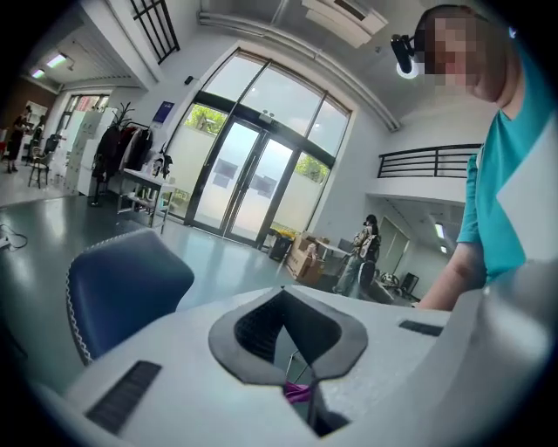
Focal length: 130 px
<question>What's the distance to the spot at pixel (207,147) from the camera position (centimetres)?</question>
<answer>232.3 centimetres</answer>
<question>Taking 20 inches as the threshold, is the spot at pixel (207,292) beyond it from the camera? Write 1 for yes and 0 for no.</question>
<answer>1</answer>
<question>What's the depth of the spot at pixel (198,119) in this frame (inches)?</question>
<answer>84.0 inches</answer>
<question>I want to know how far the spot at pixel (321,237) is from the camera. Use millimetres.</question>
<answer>2791 millimetres</answer>
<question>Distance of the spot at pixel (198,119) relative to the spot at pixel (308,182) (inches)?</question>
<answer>113.8 inches</answer>
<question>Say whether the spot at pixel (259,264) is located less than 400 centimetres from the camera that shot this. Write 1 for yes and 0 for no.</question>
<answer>1</answer>
